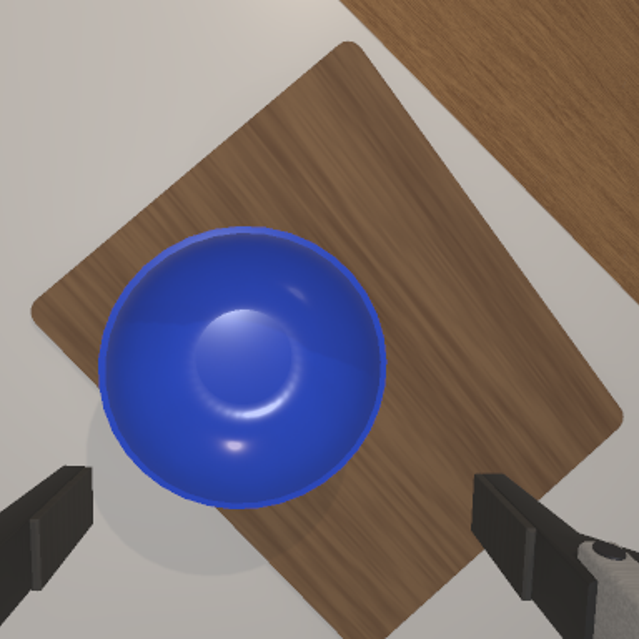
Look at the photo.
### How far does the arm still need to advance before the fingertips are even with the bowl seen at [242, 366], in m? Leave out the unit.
0.139

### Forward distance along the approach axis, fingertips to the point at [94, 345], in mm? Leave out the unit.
131

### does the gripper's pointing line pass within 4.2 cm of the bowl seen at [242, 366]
Yep.

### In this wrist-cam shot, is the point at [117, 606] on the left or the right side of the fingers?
left

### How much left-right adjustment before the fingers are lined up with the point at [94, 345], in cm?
10.1 left

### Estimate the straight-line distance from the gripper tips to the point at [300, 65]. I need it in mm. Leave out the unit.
223

